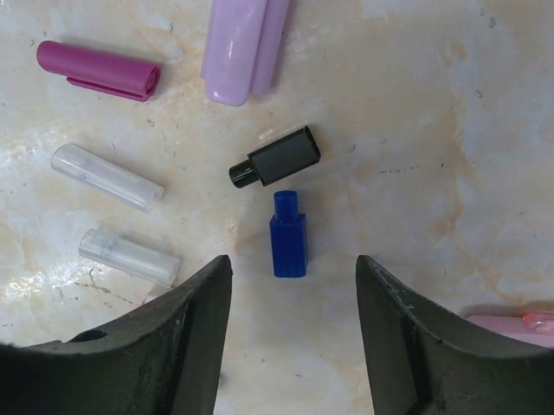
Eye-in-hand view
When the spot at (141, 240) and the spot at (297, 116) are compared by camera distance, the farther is the spot at (141, 240).
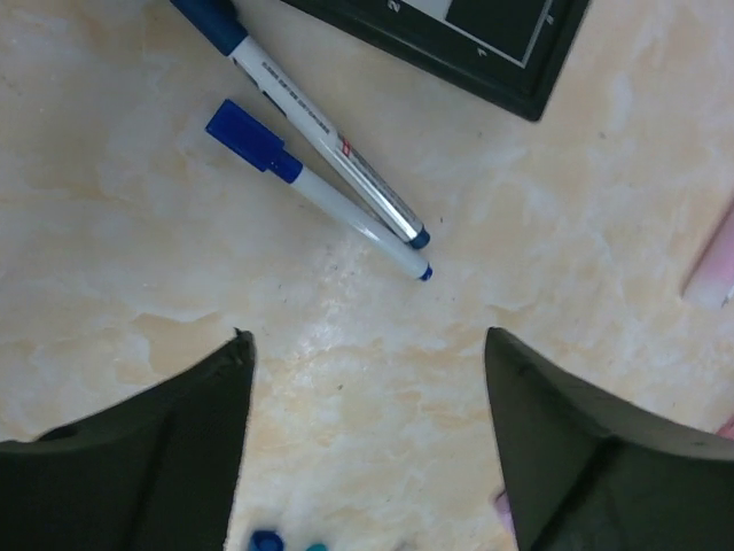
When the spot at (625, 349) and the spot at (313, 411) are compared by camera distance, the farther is the spot at (625, 349).
